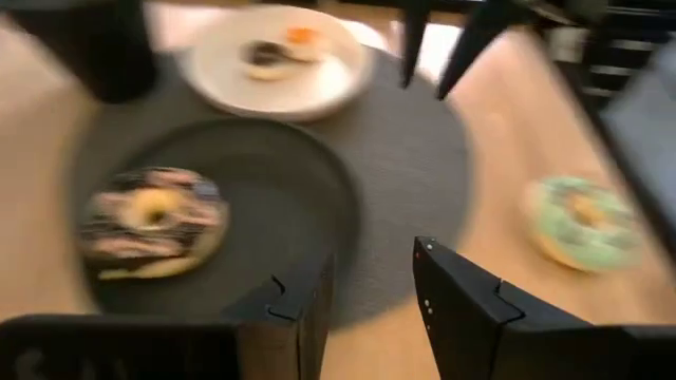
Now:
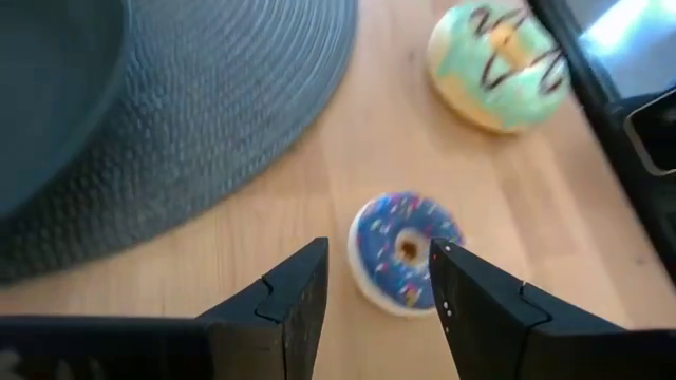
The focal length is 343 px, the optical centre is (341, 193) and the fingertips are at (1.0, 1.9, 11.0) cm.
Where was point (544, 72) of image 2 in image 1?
[614, 230]
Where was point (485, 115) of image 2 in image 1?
[566, 257]
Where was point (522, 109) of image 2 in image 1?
[594, 255]
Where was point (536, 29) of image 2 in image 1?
[609, 201]
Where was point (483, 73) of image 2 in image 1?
[560, 228]
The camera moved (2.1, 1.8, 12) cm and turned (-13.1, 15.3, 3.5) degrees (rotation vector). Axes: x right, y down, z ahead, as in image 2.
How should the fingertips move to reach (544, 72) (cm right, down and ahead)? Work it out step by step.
Same point in image 1: (614, 230)
Lens distortion: small
Without the rotation = (614, 230) rotated by (13.1, -15.3, -3.5) degrees = (488, 139)
Parallax in y = 139 − 72 = 67 px
Pixels from centre = 139 − 193 = -54 px
Depth = (focal length × move down − pixels from centre × move ahead) ÷ parallax = (343 × 1.8 − (-54) × 12) ÷ 67 = (617.4 − (-648)) ÷ 67 = 1265.4 ÷ 67 = 18.9 cm
Right of the camera ≈ 11.4 cm
Down from the camera ≈ -6.7 cm
From the fingertips = (right, down, depth) − fingertips = (11.4, -6.7, 18.9) − (1.0, 1.9, 11.0) = (10.4, -8.6, 7.9) cm
Between the fingers? no
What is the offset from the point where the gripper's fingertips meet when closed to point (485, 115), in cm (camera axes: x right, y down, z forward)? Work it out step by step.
Same point in image 1: (566, 257)
Lens distortion: small
Without the rotation = (566, 257) rotated by (13.1, -15.3, -3.5) degrees = (451, 165)
Parallax in y = 165 − 115 = 50 px
Pixels from centre = 165 − 193 = -28 px
Depth = (focal length × move down − pixels from centre × move ahead) ÷ parallax = (343 × 1.8 − (-28) × 12) ÷ 50 = (617.4 − (-336)) ÷ 50 = 953.4 ÷ 50 = 19.1 cm
Right of the camera = (x − centre x) × depth ÷ focal length = (485 − 341) × 19.1 ÷ 343 = 8.0 cm
Down from the camera = (y − centre y) × depth ÷ focal length = (115 − 193) × 19.1 ÷ 343 = -4.3 cm
From the fingertips = (right, down, depth) − fingertips = (8.0, -4.3, 19.1) − (1.0, 1.9, 11.0) = (7.0, -6.2, 8.1) cm
Between the fingers? no
